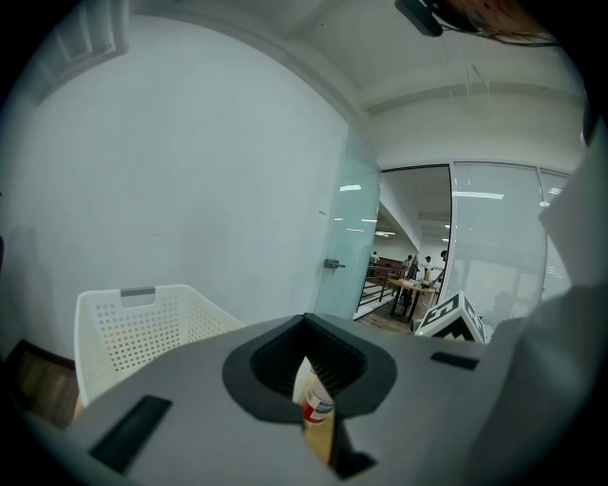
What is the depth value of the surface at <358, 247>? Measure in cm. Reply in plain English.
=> The estimated depth of the surface at <358, 247> from the camera is 146.7 centimeters.
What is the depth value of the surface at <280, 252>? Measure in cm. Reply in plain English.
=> The estimated depth of the surface at <280, 252> from the camera is 98.0 centimeters.
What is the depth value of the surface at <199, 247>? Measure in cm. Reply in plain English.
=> The estimated depth of the surface at <199, 247> from the camera is 64.0 centimeters.
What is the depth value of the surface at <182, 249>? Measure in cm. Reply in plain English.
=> The estimated depth of the surface at <182, 249> from the camera is 58.8 centimeters.
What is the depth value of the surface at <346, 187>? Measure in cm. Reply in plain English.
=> The estimated depth of the surface at <346, 187> from the camera is 123.1 centimeters.
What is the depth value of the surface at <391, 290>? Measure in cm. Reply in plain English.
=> The estimated depth of the surface at <391, 290> from the camera is 384.4 centimeters.
